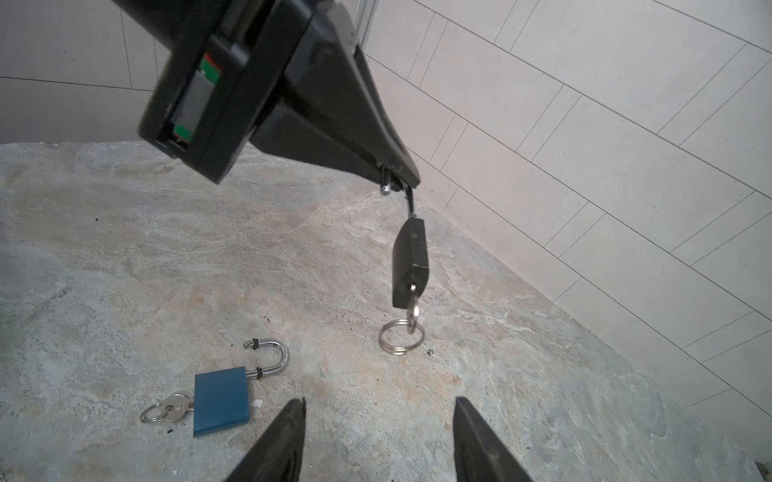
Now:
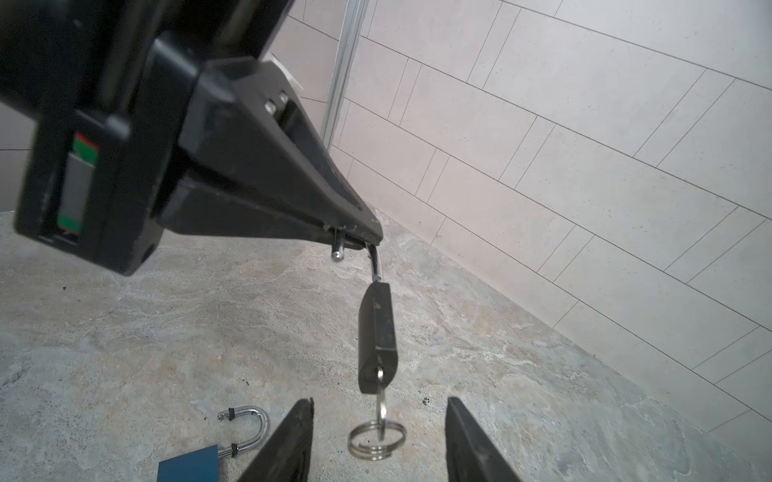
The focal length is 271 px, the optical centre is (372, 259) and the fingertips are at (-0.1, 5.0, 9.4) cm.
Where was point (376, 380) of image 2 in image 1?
[409, 293]
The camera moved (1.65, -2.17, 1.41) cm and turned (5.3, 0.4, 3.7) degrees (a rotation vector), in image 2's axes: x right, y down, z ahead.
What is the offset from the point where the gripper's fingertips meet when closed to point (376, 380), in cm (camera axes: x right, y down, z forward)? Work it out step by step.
In image 1: (409, 293)
Lens distortion: small, but non-square pixels can throw off triangulation
Estimated depth ≈ 9.5 cm
Right of the camera ≈ 0.2 cm
Down from the camera ≈ 3.9 cm
Offset = (right, down, depth) - fingertips = (0.2, 3.9, 9.5) - (-0.1, 5.0, 9.4) = (0.3, -1.1, 0.1) cm
Between the fingers? maybe
